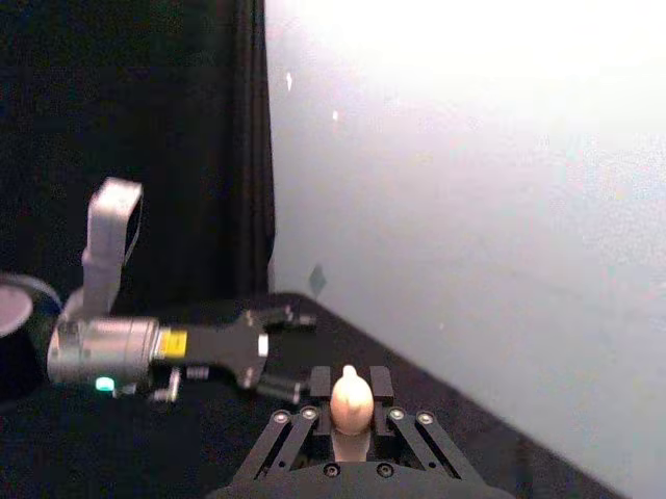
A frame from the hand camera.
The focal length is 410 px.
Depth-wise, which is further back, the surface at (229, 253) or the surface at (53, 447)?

the surface at (229, 253)

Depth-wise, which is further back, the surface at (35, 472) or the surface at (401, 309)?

the surface at (401, 309)

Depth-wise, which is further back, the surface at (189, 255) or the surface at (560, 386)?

the surface at (189, 255)

